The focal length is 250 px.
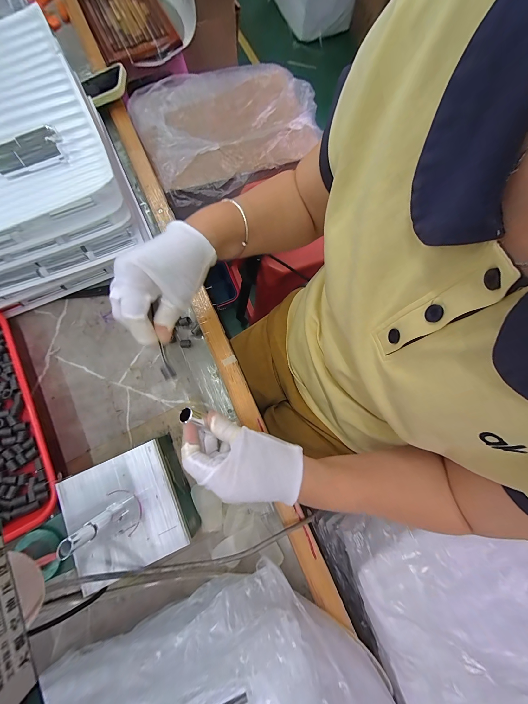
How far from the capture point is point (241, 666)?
0.198m

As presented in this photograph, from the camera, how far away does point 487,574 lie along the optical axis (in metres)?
0.324

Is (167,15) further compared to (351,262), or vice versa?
(167,15)

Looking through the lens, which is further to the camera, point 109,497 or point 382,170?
point 109,497

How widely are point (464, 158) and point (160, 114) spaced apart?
0.962 m

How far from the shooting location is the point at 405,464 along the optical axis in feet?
0.887

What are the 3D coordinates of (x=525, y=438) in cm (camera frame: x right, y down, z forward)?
(16.8, 5.5, 16.3)

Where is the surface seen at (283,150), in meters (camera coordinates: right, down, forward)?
(0.056, -0.592, 0.744)

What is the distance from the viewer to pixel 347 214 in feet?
0.735

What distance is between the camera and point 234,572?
28.9cm

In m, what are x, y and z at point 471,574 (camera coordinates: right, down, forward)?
(0.254, 0.273, 0.311)

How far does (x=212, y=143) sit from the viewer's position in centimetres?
73.6

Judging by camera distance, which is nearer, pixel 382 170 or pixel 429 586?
pixel 382 170

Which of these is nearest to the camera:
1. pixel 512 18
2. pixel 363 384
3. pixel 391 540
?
pixel 512 18

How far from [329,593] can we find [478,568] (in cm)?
19.4

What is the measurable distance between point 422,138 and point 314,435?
37.2cm

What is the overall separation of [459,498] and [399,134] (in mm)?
332

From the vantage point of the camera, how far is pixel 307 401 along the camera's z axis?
41.9 centimetres

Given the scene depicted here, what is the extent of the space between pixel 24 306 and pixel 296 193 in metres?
0.428

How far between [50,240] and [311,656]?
0.517m

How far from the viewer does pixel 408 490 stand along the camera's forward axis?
26.2 centimetres

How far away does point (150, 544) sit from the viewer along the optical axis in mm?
276

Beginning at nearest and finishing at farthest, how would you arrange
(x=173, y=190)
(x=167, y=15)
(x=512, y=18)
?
(x=512, y=18)
(x=173, y=190)
(x=167, y=15)
